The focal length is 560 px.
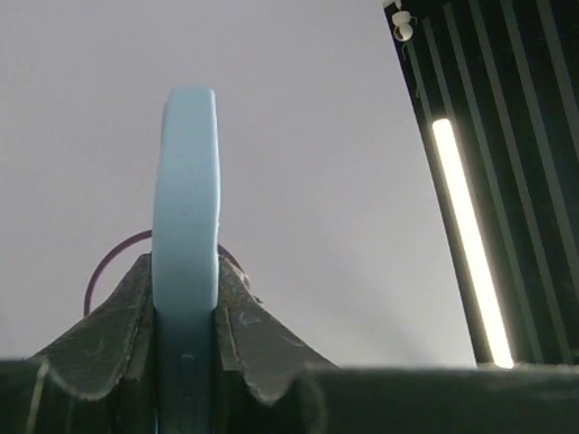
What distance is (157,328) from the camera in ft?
0.334

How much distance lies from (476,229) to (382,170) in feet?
6.493

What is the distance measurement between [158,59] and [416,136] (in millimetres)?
449

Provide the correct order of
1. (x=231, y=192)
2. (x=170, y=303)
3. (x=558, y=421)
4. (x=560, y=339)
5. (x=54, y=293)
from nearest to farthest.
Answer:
(x=558, y=421), (x=170, y=303), (x=54, y=293), (x=231, y=192), (x=560, y=339)

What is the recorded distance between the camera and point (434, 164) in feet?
9.531

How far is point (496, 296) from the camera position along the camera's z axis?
109.80 inches

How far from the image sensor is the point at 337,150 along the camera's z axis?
940mm

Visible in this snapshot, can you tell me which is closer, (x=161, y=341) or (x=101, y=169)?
(x=161, y=341)

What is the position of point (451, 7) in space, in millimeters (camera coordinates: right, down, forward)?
(678, -898, 2500)

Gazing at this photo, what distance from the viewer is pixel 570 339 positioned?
8.204 feet

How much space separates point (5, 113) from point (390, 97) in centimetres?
61.7

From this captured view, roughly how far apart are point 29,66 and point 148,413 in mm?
818

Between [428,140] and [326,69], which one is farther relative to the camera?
[428,140]

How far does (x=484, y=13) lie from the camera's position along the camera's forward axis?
2344mm

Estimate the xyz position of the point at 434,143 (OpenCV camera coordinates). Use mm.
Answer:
(688, -363, 2871)

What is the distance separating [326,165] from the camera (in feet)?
3.062

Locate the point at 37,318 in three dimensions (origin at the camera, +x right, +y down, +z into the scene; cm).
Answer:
(-37.0, 15.0, 78.2)

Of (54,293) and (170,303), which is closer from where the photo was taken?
(170,303)

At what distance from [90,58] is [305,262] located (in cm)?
46.2

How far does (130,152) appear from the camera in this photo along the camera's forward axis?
828 mm

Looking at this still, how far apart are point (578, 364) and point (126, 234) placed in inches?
88.42

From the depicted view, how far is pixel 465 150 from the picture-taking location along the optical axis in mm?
2712

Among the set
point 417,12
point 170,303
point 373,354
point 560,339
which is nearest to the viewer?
point 170,303
